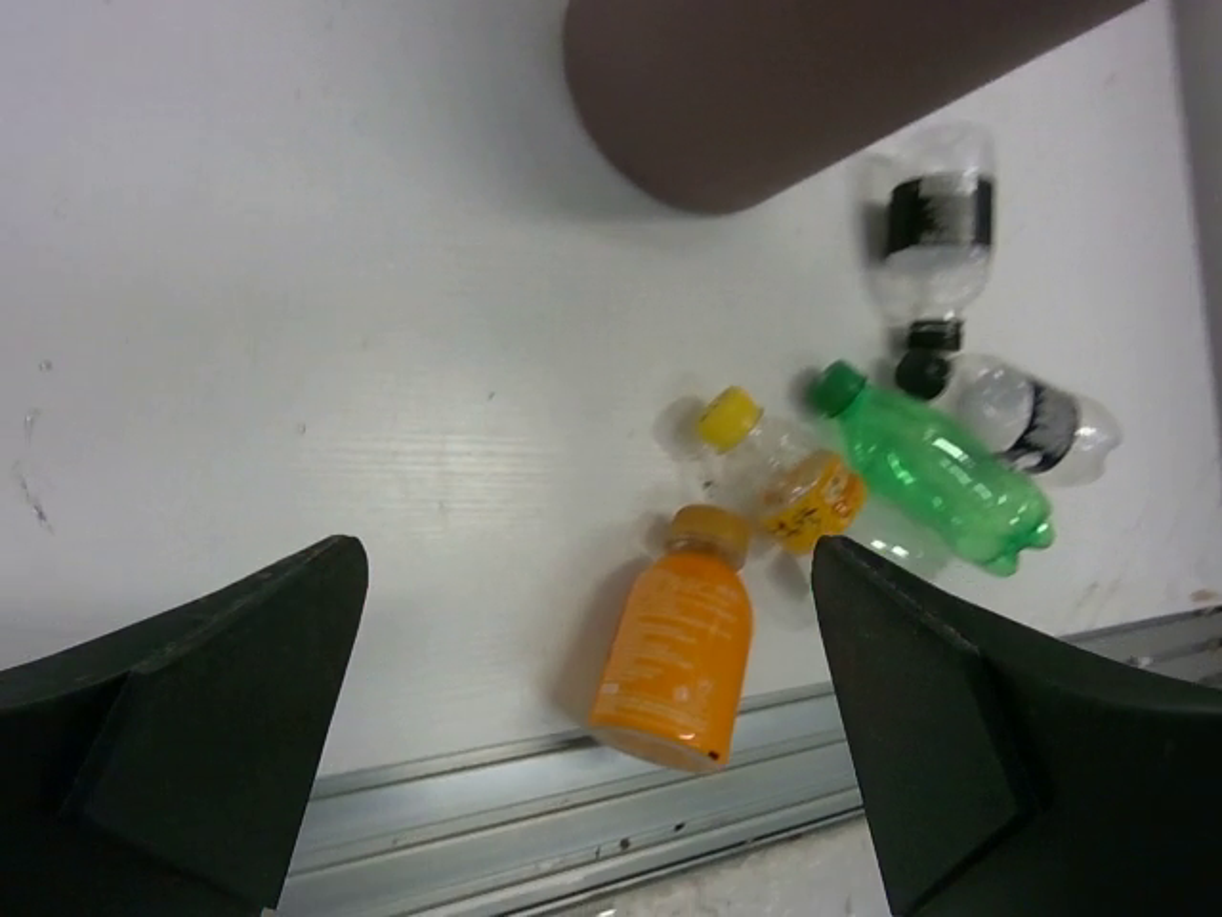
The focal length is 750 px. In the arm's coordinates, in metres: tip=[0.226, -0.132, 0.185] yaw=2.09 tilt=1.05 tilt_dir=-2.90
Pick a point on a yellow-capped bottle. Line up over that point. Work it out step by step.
Yellow-capped bottle: pixel (795, 488)
Where the gripper would land: (412, 548)
Offset right in the image ≈ 0.181 m
Offset up in the image ≈ 0.028 m
Image right, in the arm's axes = (cos(yaw), sin(yaw)) = (cos(2.09), sin(2.09)) = (-0.496, 0.868)
Image up, in the arm's axes = (-sin(yaw), cos(yaw)) = (-0.868, -0.496)
Move = offset right × image right + offset up × image up = 0.181 × (-0.496, 0.868) + 0.028 × (-0.868, -0.496) = (-0.114, 0.143) m
Target = tip + move = (0.226, -0.132) + (-0.114, 0.143) = (0.112, 0.011) m
Length of the move = √((-0.114)² + 0.143²) = 0.183 m
Lined up before the move (within 0.02 m)? 0.183 ≥ 0.02, so no
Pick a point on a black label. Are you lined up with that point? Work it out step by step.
Black label: pixel (936, 209)
Where the gripper would land: (412, 548)
Offset right in the image ≈ 0.289 m
Offset up in the image ≈ 0.194 m
Image right, in the arm's axes = (cos(yaw), sin(yaw)) = (cos(2.09), sin(2.09)) = (-0.496, 0.868)
Image up, in the arm's axes = (-sin(yaw), cos(yaw)) = (-0.868, -0.496)
Move = offset right × image right + offset up × image up = 0.289 × (-0.496, 0.868) + 0.194 × (-0.868, -0.496) = (-0.312, 0.155) m
Target = tip + move = (0.226, -0.132) + (-0.312, 0.155) = (-0.086, 0.023) m
Length of the move = √((-0.312)² + 0.155²) = 0.348 m
Lined up (within 0.02 m)? 0.348 ≥ 0.02, so no
